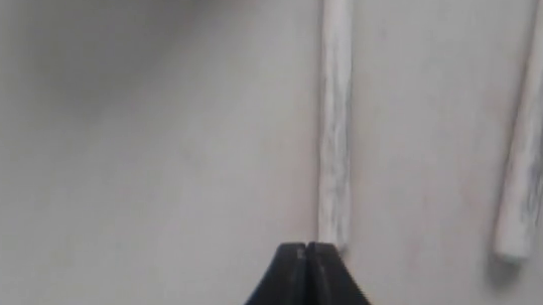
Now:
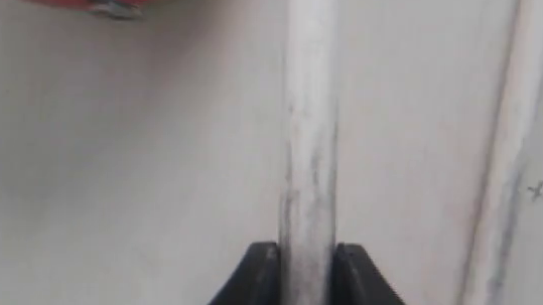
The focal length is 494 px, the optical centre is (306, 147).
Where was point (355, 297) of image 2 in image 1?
on the gripper
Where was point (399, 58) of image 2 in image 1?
out of view
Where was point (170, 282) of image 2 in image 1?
[217, 178]
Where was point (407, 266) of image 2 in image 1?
[445, 157]
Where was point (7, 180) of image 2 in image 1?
[69, 88]
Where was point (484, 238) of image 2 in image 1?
[523, 125]
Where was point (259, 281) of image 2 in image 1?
on the gripper
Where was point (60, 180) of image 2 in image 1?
[116, 86]
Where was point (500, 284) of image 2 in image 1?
[540, 171]
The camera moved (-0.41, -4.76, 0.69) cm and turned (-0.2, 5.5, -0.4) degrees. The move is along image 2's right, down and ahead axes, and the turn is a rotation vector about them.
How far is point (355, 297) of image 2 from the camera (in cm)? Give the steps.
Same point in image 1: it moves with the camera, so can't triangulate
Depth: about 9.0 cm
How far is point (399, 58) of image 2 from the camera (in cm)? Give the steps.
Same point in image 1: out of view, so can't triangulate
Depth: about 21.6 cm
